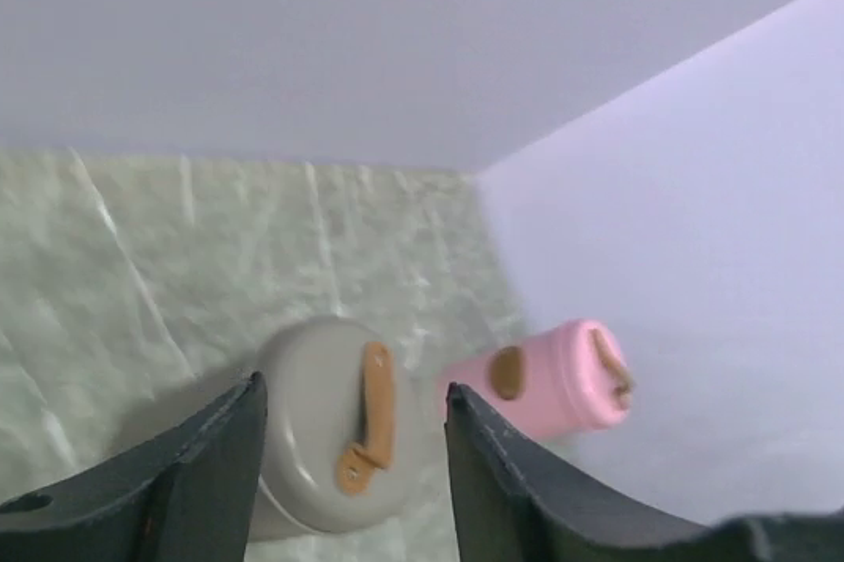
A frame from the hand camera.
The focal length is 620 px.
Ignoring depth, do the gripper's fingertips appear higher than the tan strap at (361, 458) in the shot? yes
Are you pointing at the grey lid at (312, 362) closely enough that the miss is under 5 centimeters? no
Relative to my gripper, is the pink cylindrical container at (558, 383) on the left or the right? right
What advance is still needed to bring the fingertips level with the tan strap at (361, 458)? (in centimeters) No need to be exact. 5 centimeters
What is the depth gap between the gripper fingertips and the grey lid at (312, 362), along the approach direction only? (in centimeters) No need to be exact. 9 centimeters
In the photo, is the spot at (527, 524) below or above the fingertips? below
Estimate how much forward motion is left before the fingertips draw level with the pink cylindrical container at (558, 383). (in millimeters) 233 millimeters
